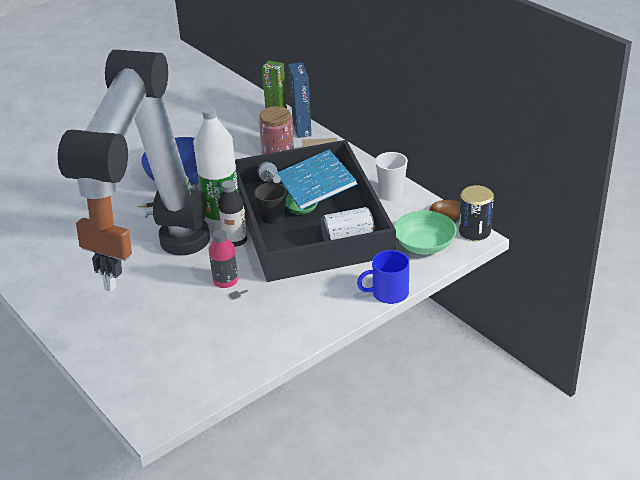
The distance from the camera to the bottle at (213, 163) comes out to 7 feet.
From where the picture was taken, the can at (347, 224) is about 7 feet away.
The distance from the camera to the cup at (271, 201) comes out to 8 feet.
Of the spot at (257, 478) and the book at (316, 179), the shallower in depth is the book at (316, 179).
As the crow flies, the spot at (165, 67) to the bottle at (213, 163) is 1 foot.
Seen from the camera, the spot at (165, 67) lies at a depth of 7 feet.
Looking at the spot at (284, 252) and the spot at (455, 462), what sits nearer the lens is the spot at (284, 252).
